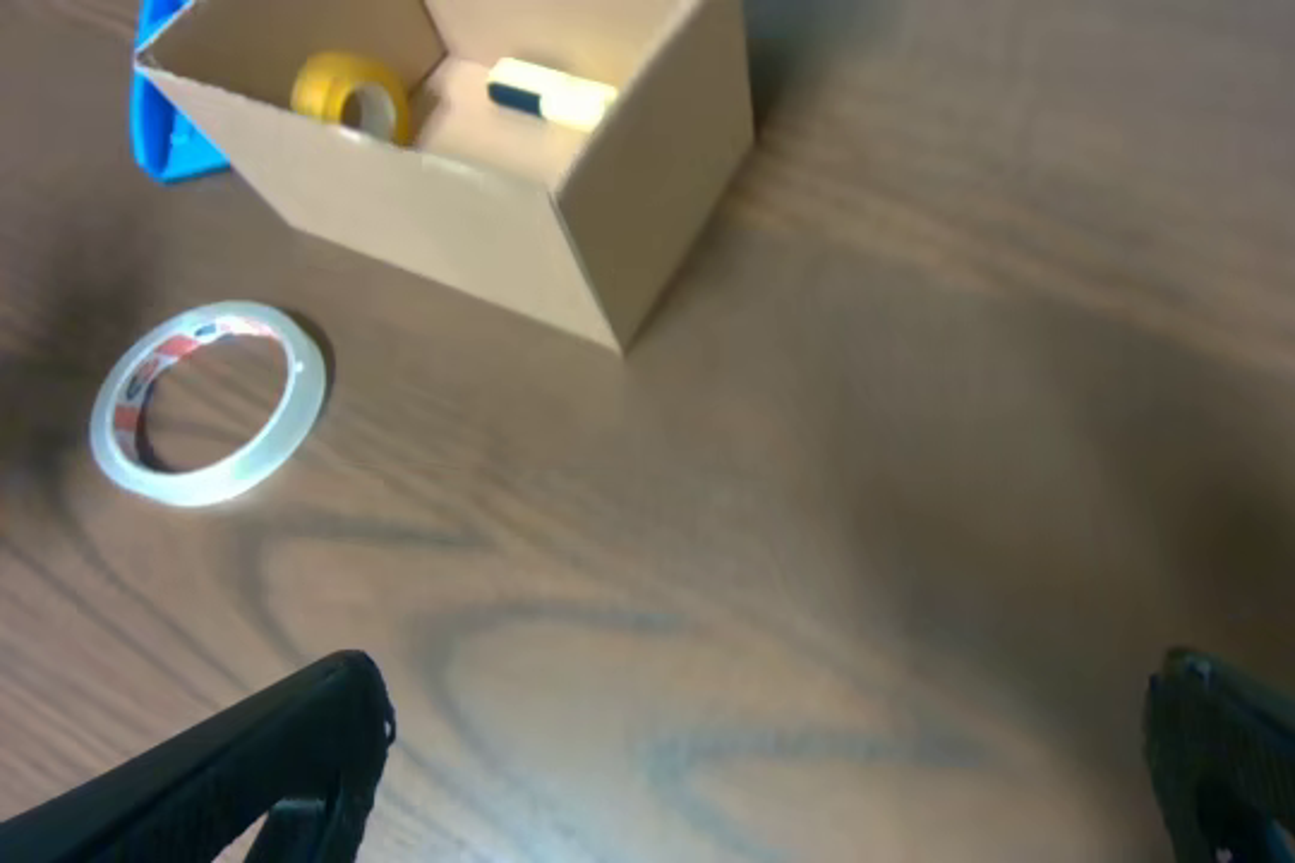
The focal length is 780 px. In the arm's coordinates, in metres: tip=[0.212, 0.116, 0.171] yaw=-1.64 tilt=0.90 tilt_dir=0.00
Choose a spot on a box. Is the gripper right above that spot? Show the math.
Box: pixel (540, 214)
Spot straight below the gripper: (808, 782)
Gap right in the image ~ -0.081 m
Gap up in the image ~ 0.167 m
Image right, in the arm's axes = (cos(yaw), sin(yaw)) = (cos(-1.64), sin(-1.64)) = (-0.069, -0.998)
Image up, in the arm's axes = (-sin(yaw), cos(yaw)) = (0.998, -0.069)
Move = gap right * image right + gap up * image up = -0.081 * (-0.069, -0.998) + 0.167 * (0.998, -0.069) = (0.172, 0.069) m
Target = tip + move = (0.212, 0.116) + (0.172, 0.069) = (0.384, 0.185) m
Distance to move = sqrt(0.172**2 + 0.069**2) = 0.185 m
Lined up (within 0.02 m)? 0.185 >= 0.02, so no
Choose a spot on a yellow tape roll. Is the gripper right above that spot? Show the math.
Yellow tape roll: pixel (348, 92)
Spot straight below the gripper: (808, 782)
Gap right in the image ~ -0.203 m
Gap up in the image ~ 0.287 m
Image right, in the arm's axes = (cos(yaw), sin(yaw)) = (cos(-1.64), sin(-1.64)) = (-0.069, -0.998)
Image up, in the arm's axes = (-sin(yaw), cos(yaw)) = (0.998, -0.069)
Move = gap right * image right + gap up * image up = -0.203 * (-0.069, -0.998) + 0.287 * (0.998, -0.069) = (0.300, 0.183) m
Target = tip + move = (0.212, 0.116) + (0.300, 0.183) = (0.512, 0.299) m
Distance to move = sqrt(0.300**2 + 0.183**2) = 0.351 m
Lined up (within 0.02 m)? 0.351 >= 0.02, so no
